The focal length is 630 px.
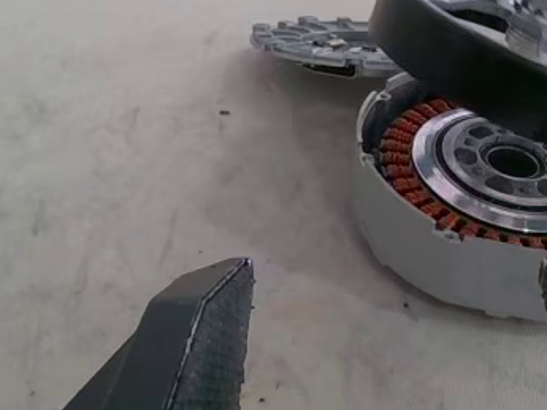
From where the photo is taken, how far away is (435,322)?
0.130 meters

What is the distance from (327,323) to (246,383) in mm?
25

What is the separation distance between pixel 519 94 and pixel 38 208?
4.42 inches

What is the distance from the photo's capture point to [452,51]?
135 mm

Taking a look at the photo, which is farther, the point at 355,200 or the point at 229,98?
the point at 229,98

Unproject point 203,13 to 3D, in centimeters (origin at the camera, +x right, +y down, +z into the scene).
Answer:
(-2.4, -6.9, 23.0)

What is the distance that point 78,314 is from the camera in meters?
0.126

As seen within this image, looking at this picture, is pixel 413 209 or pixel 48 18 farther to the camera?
pixel 48 18

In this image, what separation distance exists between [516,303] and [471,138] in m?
0.043

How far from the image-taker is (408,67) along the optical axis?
0.148 m

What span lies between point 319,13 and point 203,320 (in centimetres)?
16.9

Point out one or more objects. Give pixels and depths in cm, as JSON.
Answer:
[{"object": "motor housing", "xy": [516, 181], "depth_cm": 13.7}, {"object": "lid", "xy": [309, 46], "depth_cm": 18.9}]

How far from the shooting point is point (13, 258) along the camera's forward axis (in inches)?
5.55

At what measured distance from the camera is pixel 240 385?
102 millimetres

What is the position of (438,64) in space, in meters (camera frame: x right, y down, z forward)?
(0.037, -0.032, 0.139)

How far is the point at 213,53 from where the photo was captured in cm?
21.0

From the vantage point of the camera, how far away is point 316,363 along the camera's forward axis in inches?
4.67

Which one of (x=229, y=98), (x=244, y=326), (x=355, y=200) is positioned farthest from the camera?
(x=229, y=98)
